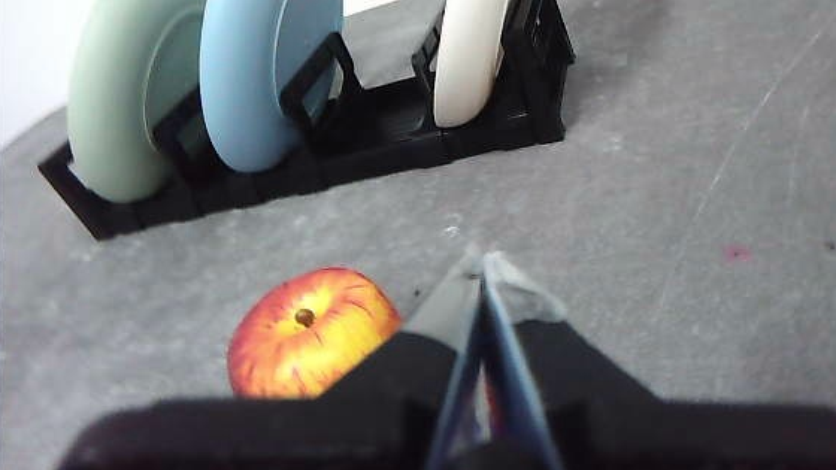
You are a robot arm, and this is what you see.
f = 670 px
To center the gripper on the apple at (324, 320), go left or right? Left.
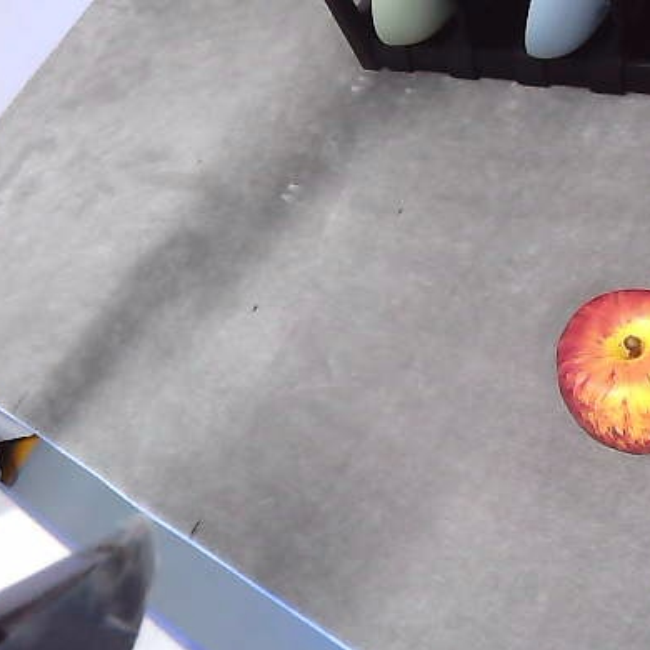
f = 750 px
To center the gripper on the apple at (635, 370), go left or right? Right.
